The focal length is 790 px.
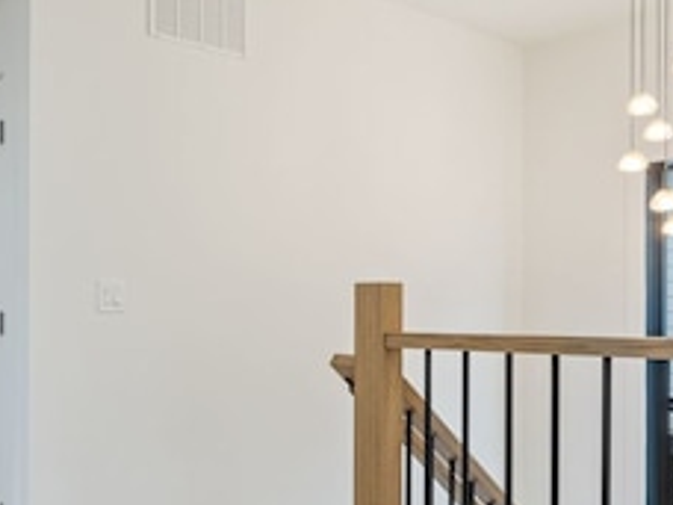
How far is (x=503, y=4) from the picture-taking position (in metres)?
4.64

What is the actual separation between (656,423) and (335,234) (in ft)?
6.52

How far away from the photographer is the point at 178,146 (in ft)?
10.6

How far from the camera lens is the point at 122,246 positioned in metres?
2.97

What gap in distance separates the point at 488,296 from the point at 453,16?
1562 millimetres

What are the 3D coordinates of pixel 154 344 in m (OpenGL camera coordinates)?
(-0.72, -0.36, -3.06)

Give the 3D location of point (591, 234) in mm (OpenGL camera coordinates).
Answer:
(1294, 69, -4977)

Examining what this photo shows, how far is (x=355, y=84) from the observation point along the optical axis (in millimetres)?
4153

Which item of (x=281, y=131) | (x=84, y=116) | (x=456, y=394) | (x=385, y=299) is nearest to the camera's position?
(x=385, y=299)

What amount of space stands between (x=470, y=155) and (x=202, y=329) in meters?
2.23

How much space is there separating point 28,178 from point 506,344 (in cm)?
168

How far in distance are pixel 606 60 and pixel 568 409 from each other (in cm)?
190

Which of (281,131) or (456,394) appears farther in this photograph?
(456,394)

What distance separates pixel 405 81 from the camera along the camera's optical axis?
4.46 metres

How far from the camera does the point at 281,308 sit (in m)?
3.63

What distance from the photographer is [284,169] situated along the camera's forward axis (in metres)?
3.71

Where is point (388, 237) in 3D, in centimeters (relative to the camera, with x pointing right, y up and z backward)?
(21, 6, -425)

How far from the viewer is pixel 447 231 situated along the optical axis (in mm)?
4682

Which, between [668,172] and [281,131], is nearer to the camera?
[281,131]

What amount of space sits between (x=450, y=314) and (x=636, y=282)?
3.05 feet

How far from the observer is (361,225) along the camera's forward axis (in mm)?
4106

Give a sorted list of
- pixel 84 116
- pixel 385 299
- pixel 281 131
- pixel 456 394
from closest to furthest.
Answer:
pixel 385 299 → pixel 84 116 → pixel 281 131 → pixel 456 394

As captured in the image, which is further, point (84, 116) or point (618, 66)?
point (618, 66)
